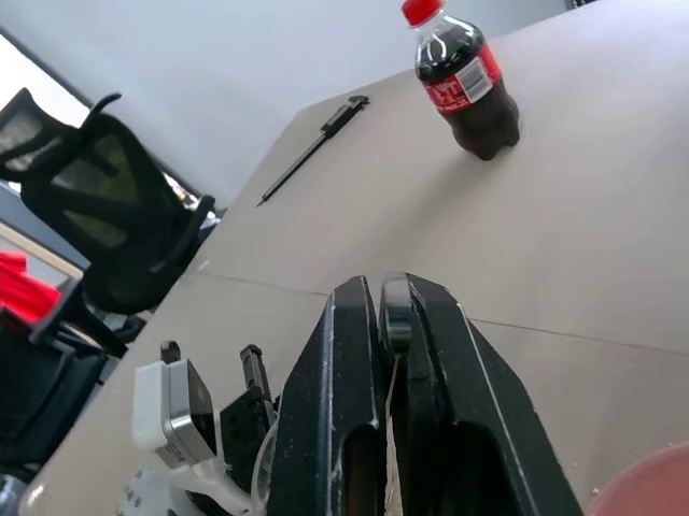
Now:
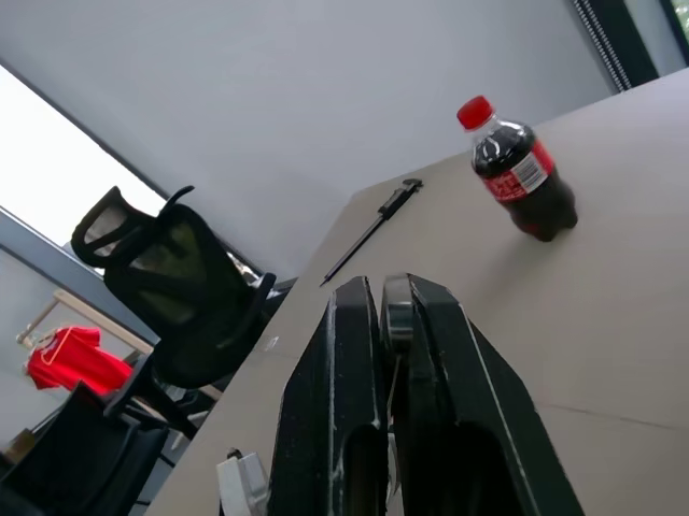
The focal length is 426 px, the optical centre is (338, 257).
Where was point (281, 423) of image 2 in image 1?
on the gripper
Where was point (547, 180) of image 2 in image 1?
[492, 89]
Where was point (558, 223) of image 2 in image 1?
[499, 139]
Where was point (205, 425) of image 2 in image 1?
[134, 344]
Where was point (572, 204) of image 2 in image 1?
[515, 120]
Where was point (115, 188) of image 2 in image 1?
[25, 90]
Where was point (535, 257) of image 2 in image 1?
[474, 175]
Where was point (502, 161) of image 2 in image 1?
[447, 66]
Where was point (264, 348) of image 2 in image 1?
[196, 270]
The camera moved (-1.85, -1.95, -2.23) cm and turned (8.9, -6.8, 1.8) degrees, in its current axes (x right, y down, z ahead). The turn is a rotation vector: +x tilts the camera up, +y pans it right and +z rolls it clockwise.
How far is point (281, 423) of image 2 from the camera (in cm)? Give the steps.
Match in image 1: it moves with the camera, so can't triangulate
Depth ≈ 6.2 cm
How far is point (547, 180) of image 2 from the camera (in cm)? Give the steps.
Match in image 1: (492, 89)
Lens distortion: small
Corrected for the turn = (492, 89) rotated by (-8.9, 6.8, -1.8) degrees = (538, 150)
Parallax in y = 150 − 180 = -30 px
Pixels from centre = 150 − 257 = -107 px
Depth = (focal length × move down − pixels from centre × move ahead) ÷ parallax = (426 × (-1.95) − (-107) × (-2.23)) ÷ (-30) = (-830.7 − 238.61) ÷ (-30) = -1069.31 ÷ (-30) = 35.6 cm
